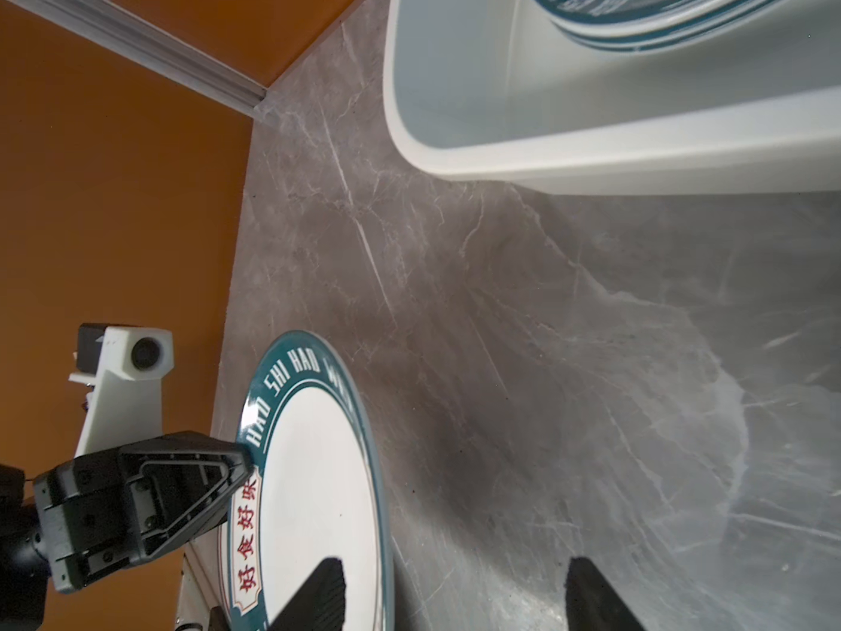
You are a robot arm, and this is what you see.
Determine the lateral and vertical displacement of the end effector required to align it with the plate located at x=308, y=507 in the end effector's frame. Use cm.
The gripper should go 7.0 centimetres left and 7.0 centimetres down.
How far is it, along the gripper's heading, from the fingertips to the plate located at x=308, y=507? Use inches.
3.4 inches ahead.
